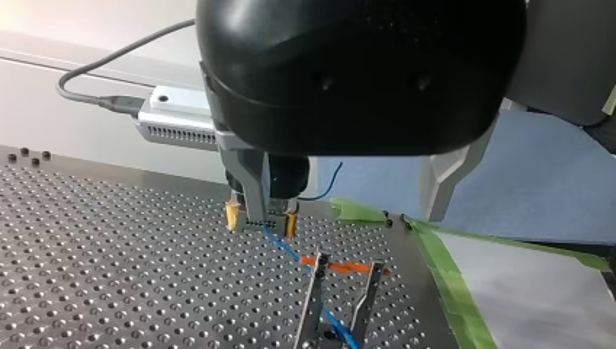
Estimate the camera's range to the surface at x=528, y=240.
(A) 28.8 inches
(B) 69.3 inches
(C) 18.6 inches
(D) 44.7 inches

A

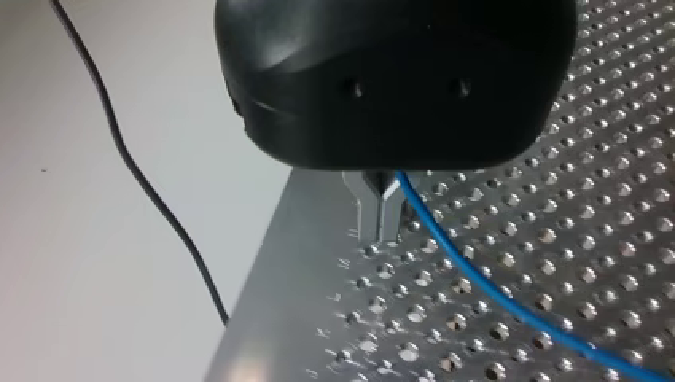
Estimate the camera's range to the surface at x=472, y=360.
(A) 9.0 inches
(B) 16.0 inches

A

